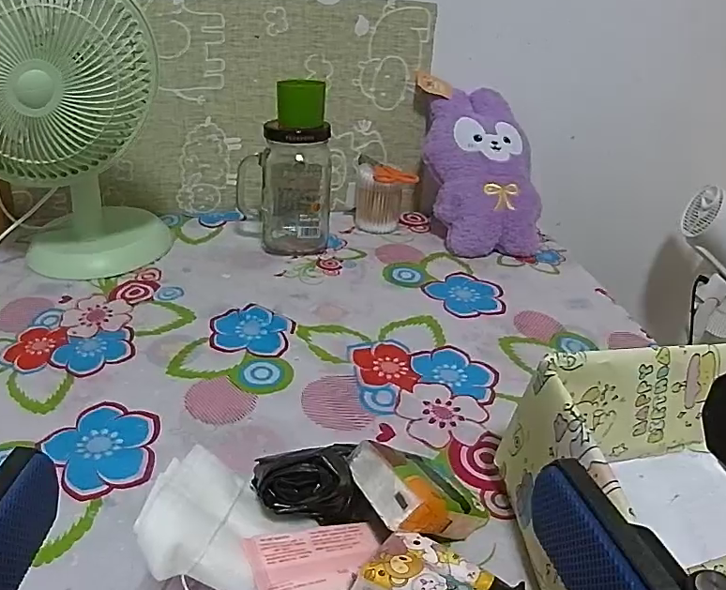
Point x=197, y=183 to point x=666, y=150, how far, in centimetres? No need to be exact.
approx 72 cm

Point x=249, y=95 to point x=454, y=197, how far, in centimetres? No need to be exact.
approx 28 cm

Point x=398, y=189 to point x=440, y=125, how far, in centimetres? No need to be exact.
approx 10 cm

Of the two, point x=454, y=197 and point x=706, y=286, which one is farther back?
Point x=706, y=286 is deeper.

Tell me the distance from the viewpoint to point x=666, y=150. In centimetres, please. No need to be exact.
It's 82 cm away.

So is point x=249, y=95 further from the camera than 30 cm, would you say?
yes

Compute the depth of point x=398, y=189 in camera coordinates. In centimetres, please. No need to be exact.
Somewhere near 69 cm.

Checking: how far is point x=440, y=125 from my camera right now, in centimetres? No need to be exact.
It's roughly 68 cm from the lens.

